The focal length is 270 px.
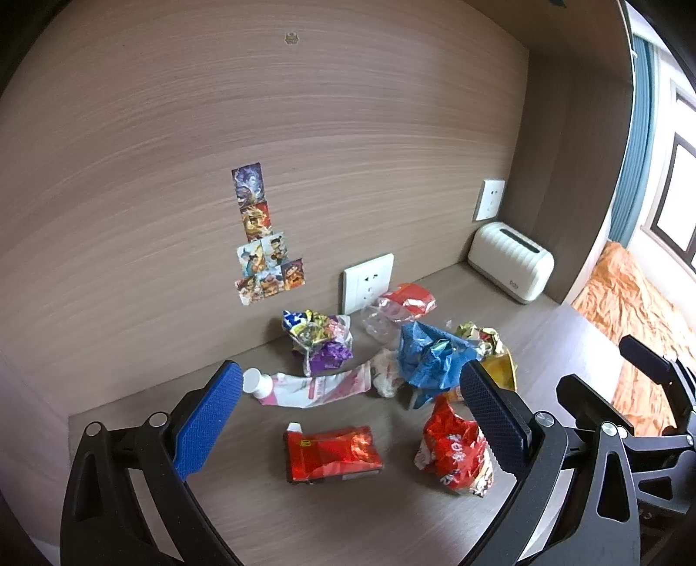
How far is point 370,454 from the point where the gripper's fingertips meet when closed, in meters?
0.16

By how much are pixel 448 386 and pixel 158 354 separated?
0.35m

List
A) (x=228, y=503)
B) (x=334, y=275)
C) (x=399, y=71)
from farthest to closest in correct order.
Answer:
1. (x=334, y=275)
2. (x=399, y=71)
3. (x=228, y=503)

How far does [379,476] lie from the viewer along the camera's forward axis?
235 millimetres

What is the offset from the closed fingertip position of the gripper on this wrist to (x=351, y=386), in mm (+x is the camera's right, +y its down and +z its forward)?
(4, 72, 158)

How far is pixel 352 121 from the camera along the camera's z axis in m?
0.24

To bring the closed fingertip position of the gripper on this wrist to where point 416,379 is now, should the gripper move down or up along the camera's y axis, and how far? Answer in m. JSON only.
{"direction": "down", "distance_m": 0.058}

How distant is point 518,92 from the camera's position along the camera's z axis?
32.5 cm

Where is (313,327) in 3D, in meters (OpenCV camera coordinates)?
(-0.041, 0.043, 0.314)

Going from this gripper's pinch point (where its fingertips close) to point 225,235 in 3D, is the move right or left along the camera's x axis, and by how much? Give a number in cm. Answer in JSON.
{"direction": "left", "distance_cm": 12.3}

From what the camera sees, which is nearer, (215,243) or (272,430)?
(215,243)

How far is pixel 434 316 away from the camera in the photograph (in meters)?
0.42

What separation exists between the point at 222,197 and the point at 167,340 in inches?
7.35

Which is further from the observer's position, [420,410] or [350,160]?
[420,410]

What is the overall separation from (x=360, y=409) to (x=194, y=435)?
0.26 metres

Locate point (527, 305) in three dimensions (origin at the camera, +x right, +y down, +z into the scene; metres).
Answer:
(0.356, 0.028, 0.446)

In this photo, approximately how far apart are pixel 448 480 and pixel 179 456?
9.73 inches

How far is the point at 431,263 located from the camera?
0.48 metres

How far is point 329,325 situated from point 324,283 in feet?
0.20

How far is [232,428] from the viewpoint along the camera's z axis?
0.875 feet

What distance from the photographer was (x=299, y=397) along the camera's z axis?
298 mm

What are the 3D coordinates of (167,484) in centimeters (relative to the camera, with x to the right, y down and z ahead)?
(-4.3, 4.6, 4.0)

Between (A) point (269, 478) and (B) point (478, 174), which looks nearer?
(A) point (269, 478)

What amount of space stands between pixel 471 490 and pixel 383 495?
9.2cm

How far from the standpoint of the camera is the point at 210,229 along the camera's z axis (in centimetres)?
23.1

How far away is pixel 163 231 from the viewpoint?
202mm

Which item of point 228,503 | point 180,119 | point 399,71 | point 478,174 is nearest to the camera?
point 180,119
